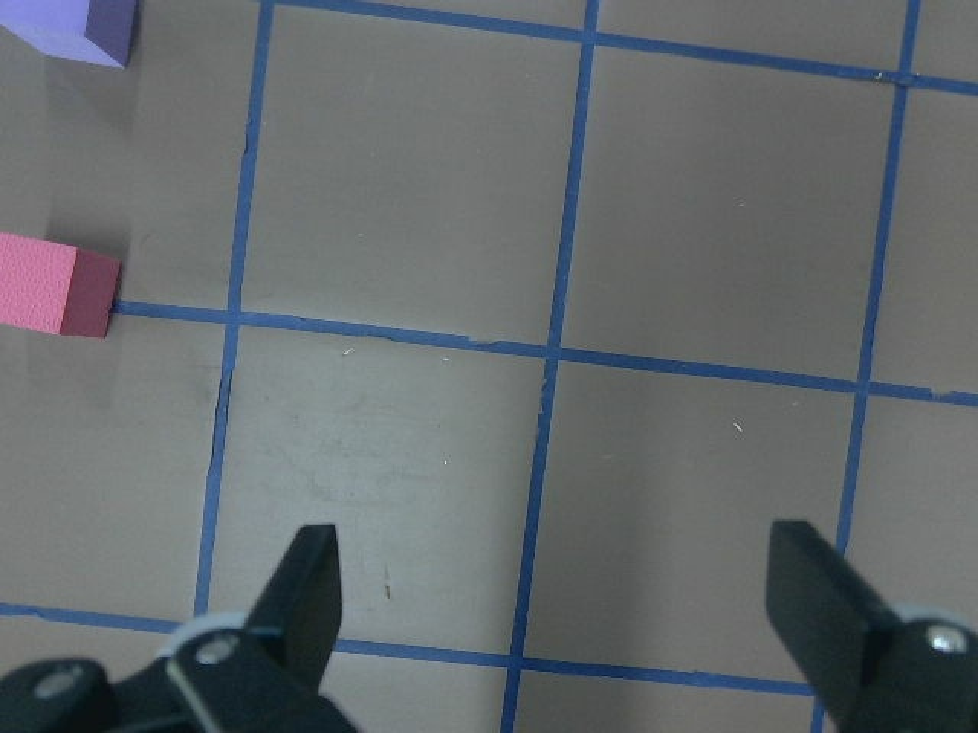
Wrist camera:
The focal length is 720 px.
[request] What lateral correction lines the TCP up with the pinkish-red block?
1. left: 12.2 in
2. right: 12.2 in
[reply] 1
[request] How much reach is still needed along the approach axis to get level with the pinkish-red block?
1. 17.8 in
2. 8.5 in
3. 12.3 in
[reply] 3
